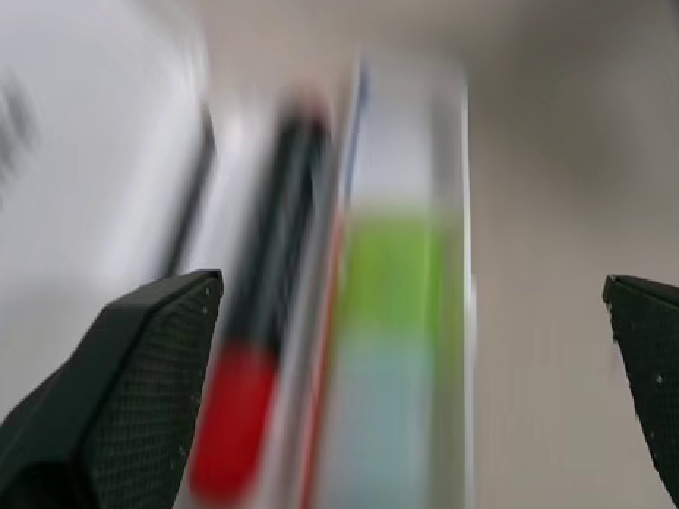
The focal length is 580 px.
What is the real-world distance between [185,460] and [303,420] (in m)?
0.077

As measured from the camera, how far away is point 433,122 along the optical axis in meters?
0.220

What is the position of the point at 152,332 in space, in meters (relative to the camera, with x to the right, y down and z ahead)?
(-0.023, 0.010, 0.074)

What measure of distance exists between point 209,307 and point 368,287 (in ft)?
0.279

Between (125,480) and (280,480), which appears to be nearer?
(125,480)

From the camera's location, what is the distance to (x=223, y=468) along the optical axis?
0.490 ft

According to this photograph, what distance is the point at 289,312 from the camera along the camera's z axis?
175mm

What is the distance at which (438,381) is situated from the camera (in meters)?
0.160

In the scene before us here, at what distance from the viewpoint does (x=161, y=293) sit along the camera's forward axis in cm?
8.5

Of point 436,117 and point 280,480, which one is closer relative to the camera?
point 280,480

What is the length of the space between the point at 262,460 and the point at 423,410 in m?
0.045

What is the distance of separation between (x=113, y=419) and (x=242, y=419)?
0.313ft

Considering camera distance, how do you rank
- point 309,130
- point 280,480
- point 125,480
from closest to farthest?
1. point 125,480
2. point 280,480
3. point 309,130

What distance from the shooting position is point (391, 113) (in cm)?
22.5

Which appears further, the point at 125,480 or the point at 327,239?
the point at 327,239

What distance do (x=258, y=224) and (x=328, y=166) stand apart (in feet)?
0.118

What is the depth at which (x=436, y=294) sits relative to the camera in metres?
0.174

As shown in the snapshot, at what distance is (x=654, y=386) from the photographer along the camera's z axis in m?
0.084

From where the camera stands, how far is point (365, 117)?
22.5cm

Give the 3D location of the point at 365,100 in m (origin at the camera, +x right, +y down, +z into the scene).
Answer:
(0.010, -0.062, 0.231)

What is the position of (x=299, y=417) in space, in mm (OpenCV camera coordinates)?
(-11, 45, 161)

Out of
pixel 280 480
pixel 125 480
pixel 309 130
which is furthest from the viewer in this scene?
pixel 309 130

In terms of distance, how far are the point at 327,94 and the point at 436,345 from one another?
0.397ft
